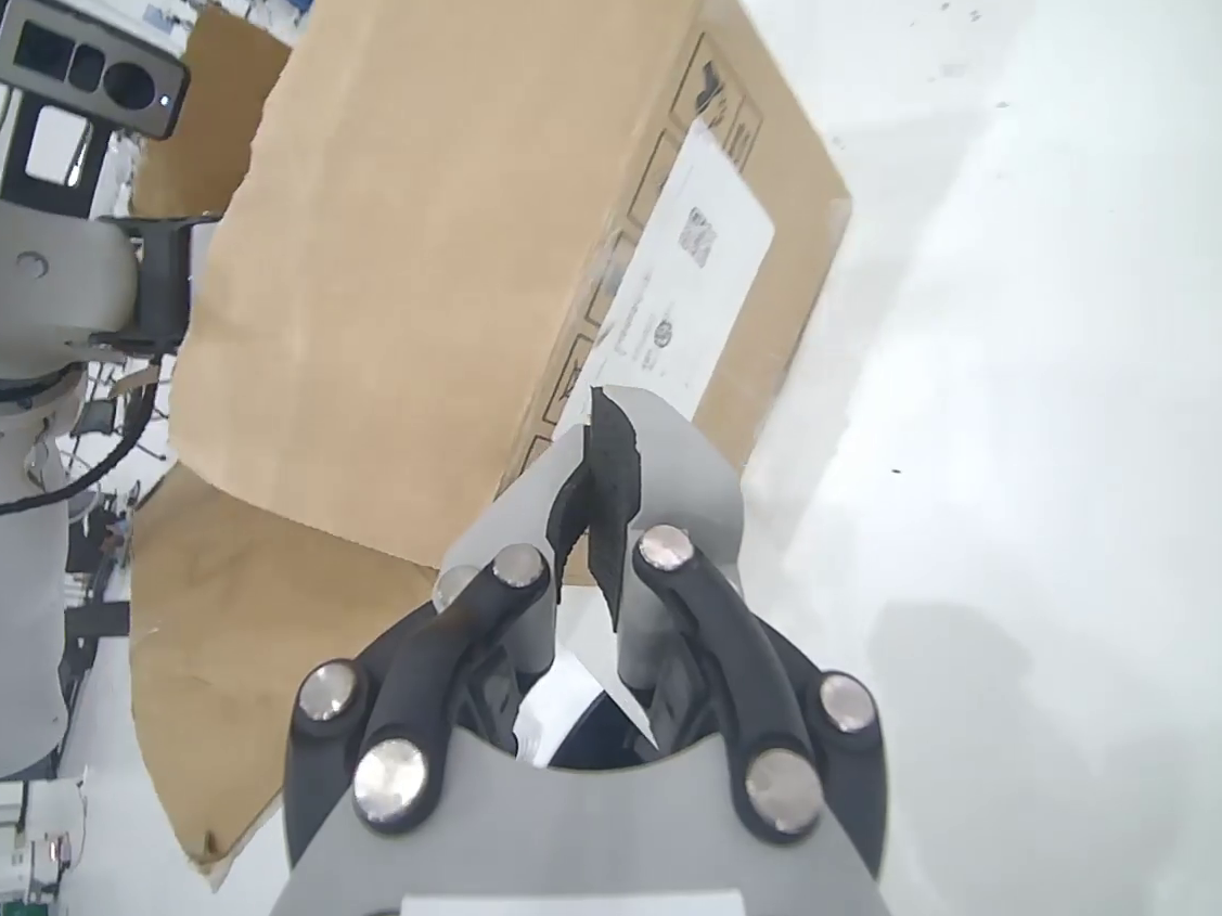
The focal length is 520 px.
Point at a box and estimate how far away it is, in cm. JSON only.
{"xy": [505, 65], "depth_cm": 15.7}
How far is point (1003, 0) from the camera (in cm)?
24.7
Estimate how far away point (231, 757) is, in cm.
18.5
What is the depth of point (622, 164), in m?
0.158
